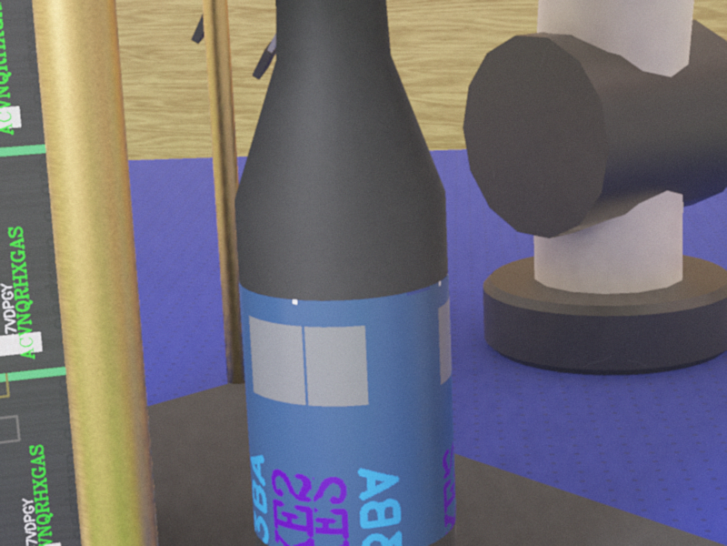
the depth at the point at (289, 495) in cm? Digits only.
43.6
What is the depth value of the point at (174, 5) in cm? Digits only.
357.8
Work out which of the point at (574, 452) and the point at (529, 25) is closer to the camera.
point at (574, 452)
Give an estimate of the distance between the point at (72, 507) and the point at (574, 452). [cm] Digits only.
28.9
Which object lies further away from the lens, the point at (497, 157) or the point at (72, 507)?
point at (497, 157)
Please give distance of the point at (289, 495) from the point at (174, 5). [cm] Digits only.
324.0
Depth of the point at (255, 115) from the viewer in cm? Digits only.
355.6
